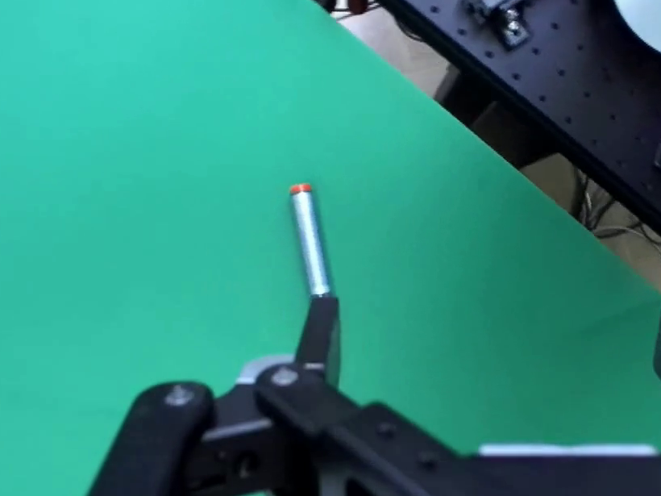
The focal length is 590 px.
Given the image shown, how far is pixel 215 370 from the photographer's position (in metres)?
0.49

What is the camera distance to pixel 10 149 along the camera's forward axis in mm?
496

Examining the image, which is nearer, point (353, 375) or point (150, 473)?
point (150, 473)

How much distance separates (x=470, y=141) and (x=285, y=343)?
232mm

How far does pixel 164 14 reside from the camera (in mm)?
507

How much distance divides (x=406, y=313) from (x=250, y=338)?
129 millimetres

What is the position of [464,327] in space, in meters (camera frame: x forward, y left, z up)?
(0.491, -0.114, -0.068)

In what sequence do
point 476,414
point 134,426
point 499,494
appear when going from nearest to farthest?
point 499,494
point 134,426
point 476,414

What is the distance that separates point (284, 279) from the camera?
1.612 feet

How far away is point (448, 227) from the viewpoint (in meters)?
0.50

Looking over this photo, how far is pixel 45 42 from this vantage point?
0.50m

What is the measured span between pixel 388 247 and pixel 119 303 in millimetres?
219

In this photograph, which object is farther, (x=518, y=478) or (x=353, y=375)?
(x=353, y=375)

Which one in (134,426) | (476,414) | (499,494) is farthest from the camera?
(476,414)

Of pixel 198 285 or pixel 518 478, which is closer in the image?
pixel 518 478

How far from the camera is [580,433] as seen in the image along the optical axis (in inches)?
19.13

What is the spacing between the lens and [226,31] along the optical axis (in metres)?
0.51

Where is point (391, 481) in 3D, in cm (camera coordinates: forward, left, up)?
(8.1, -0.8, -3.2)

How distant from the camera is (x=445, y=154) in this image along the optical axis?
0.50 m

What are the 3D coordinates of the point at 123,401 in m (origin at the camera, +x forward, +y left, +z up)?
(0.483, 0.161, -0.121)

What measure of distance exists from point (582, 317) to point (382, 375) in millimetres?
180

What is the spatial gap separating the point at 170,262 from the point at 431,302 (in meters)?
0.21

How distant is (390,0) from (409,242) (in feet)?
0.71
